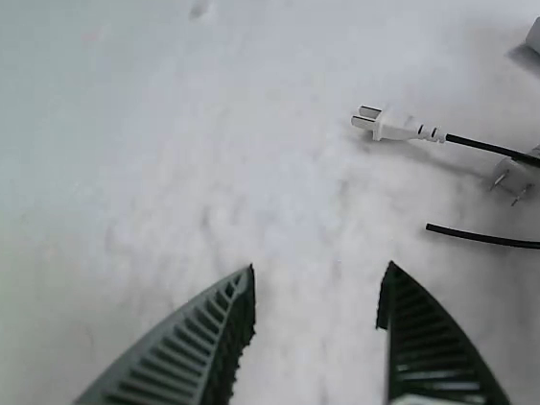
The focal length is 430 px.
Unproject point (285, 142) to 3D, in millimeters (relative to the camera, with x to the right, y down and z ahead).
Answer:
(9, -36, 257)

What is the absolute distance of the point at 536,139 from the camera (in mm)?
241

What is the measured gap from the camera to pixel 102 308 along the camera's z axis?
21.2 cm

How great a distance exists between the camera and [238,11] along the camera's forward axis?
33.0 cm

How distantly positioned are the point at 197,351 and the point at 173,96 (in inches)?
8.81

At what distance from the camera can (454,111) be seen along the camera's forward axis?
10.12 inches

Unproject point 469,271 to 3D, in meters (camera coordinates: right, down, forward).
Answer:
(0.094, 0.032, 0.204)

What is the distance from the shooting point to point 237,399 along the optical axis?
18.4 centimetres

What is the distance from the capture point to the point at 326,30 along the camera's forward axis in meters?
0.309

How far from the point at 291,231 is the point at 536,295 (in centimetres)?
11.7

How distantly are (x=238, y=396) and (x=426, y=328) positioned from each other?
114 mm

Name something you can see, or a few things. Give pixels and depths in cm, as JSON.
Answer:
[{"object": "loose two-prong plug", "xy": [386, 126], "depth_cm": 23.8}]

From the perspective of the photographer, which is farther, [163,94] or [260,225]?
[163,94]

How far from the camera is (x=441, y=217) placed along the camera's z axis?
0.220m

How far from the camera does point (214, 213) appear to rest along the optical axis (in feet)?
0.769

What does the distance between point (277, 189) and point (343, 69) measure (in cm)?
10.4

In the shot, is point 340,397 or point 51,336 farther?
point 51,336
